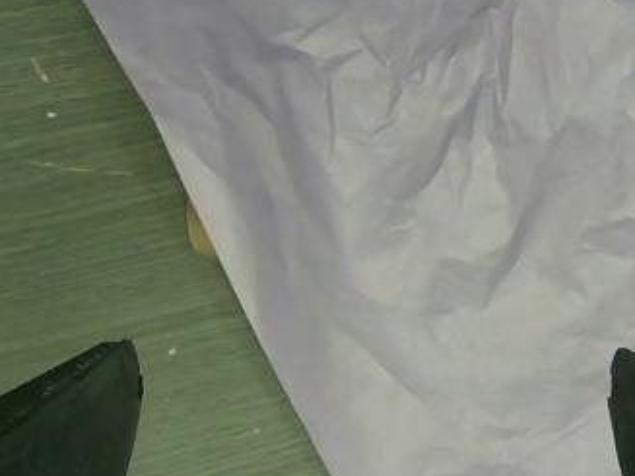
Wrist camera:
What is the distance between the camera and the surface at (65,428) (millimeters)?
Answer: 118
If you stretched a string from the surface at (65,428) straight to the surface at (527,309), how long would it be (millimeters)?
Answer: 258
How far is the surface at (468,333) located from the surface at (387,32) (millimeters)?
Answer: 127
Please compute the straight-line distance between the surface at (305,222) and the surface at (542,319). Give it in millimeters.
Answer: 108
